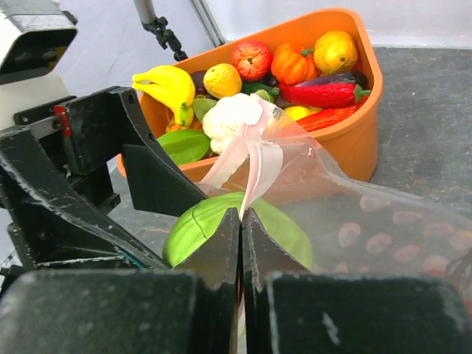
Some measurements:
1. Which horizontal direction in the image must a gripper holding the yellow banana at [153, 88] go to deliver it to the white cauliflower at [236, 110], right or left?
Right.
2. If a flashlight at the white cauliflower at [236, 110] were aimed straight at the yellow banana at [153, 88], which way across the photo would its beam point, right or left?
Left.
